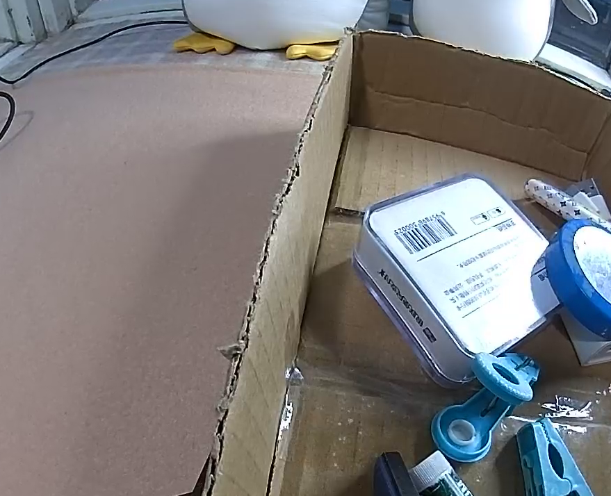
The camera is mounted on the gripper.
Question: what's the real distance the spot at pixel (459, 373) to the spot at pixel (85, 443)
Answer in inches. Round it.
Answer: 5 inches

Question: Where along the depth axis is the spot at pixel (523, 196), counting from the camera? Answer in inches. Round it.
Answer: 9 inches

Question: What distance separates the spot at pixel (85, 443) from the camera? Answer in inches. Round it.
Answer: 5 inches

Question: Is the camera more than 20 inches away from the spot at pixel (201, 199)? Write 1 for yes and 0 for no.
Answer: 0

